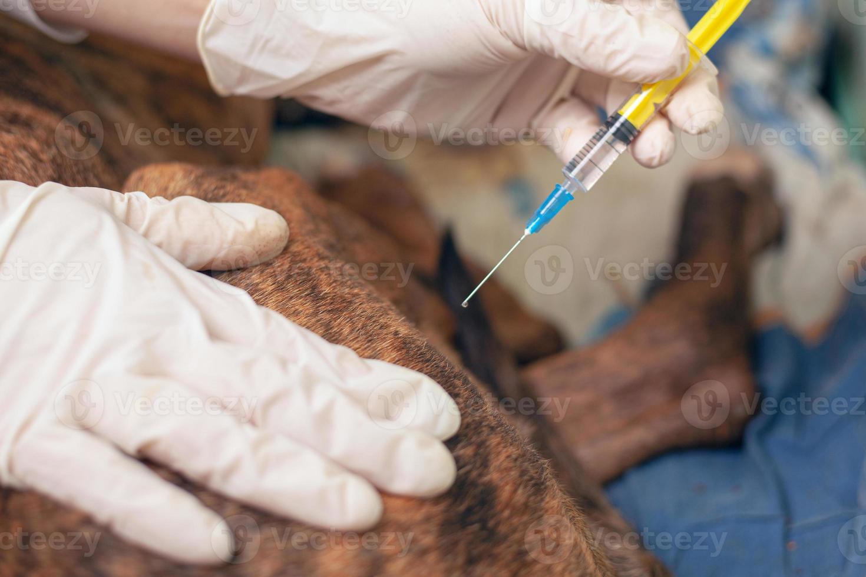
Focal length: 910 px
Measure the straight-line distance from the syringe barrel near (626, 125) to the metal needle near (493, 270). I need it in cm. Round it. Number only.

5

